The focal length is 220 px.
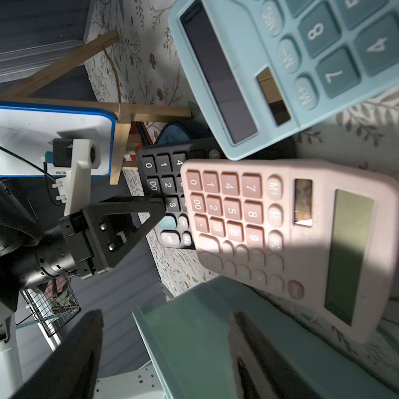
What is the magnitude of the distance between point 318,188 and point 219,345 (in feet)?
0.580

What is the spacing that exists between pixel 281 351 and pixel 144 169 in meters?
0.212

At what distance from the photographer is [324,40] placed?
118 millimetres

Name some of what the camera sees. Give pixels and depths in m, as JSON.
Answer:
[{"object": "black calculator", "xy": [161, 172], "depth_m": 0.222}, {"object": "pink calculator", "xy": [289, 238], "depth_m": 0.182}, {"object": "teal calculator", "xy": [307, 58], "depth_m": 0.126}]

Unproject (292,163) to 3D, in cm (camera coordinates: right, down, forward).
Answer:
(6.0, -2.2, 15.7)

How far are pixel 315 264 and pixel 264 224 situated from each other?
4.3 cm

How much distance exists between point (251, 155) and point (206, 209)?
63mm

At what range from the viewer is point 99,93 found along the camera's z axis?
539mm

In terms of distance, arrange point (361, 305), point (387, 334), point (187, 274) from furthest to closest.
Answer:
point (187, 274) → point (387, 334) → point (361, 305)

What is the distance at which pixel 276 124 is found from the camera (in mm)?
153

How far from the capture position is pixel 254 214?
0.612 feet

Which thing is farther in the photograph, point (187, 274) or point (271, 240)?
point (187, 274)

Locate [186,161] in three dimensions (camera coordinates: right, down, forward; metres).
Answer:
(-0.013, -0.032, 0.201)

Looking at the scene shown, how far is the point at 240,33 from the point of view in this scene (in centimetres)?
14.3

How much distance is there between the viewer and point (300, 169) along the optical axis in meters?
0.152

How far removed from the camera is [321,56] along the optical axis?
0.399ft

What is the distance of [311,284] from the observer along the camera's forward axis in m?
0.190

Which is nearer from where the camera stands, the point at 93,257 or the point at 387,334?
the point at 387,334
